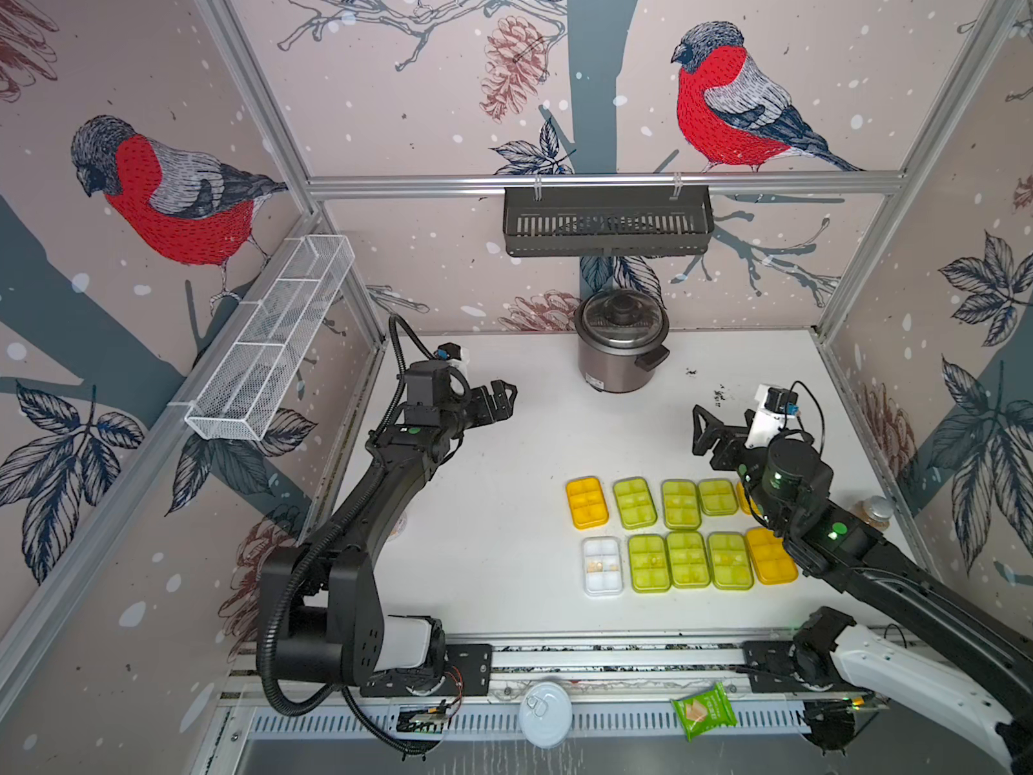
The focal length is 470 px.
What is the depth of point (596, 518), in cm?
90.4
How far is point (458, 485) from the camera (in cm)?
96.4
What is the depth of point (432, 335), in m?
1.25
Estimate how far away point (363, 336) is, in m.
1.25
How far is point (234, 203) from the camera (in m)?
0.79
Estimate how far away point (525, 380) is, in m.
1.13
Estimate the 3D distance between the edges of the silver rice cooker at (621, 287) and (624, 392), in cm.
25.0
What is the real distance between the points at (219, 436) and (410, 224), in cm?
58.2
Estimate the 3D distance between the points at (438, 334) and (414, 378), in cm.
62.2
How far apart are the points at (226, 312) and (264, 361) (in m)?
0.10
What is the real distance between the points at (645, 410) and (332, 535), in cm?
75.7
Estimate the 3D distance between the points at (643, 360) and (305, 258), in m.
0.71
